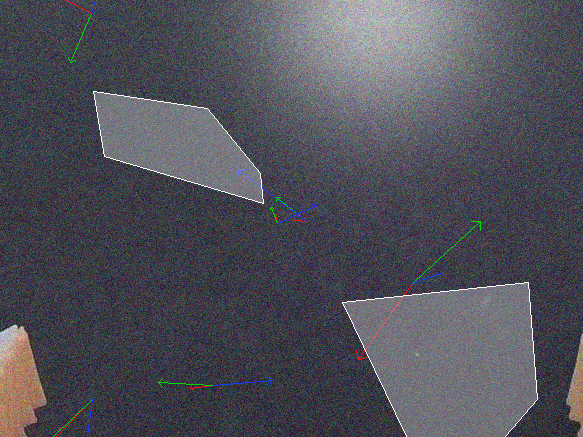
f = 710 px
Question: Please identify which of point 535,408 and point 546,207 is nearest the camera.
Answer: It looks like point 535,408 is nearer.

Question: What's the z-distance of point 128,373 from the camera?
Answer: The depth is 22.7 cm.

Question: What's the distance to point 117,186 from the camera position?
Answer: I'd say 27.6 cm.

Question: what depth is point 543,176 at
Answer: Depth: 29.4 cm.

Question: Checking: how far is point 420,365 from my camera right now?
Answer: 23.6 cm or so.

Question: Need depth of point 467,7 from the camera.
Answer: That's 37.3 cm.

